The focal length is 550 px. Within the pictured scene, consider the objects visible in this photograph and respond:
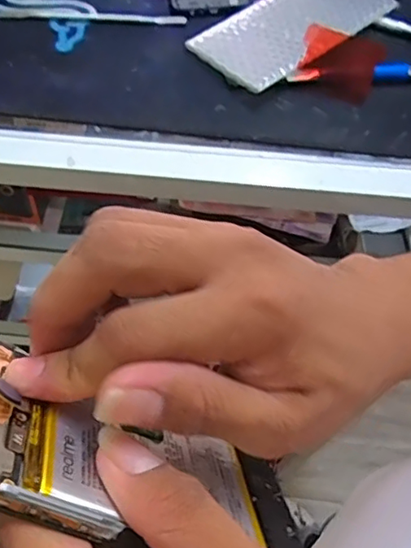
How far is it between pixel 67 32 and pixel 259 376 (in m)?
0.426

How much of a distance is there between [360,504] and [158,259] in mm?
320

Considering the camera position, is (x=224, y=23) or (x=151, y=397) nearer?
(x=151, y=397)

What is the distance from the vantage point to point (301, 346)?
18.1cm

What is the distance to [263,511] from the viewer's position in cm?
20.5

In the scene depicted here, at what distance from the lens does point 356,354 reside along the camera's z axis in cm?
19.8

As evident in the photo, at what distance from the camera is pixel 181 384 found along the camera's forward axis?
0.549 feet

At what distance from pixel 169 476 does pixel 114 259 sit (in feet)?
0.222

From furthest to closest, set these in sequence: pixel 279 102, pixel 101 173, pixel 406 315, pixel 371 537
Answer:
pixel 279 102
pixel 101 173
pixel 371 537
pixel 406 315

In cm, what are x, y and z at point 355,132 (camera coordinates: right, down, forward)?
(11.7, -10.9, 47.2)

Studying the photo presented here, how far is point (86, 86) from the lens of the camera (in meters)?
0.470

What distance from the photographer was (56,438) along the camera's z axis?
6.59 inches

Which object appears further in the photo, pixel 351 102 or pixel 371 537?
pixel 351 102

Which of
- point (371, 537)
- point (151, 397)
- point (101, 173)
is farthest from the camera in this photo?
point (101, 173)

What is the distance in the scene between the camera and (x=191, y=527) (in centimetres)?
14.7

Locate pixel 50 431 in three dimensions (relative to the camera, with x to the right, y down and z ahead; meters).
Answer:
(-0.050, 0.051, 0.169)

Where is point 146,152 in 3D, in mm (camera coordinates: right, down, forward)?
(-47, -94, 445)

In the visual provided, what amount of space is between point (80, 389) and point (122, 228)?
0.053m

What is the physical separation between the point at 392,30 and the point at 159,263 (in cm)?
44.0

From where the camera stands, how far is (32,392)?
0.177 m

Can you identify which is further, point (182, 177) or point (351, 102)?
point (351, 102)

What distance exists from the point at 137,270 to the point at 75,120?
315mm

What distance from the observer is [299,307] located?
182mm
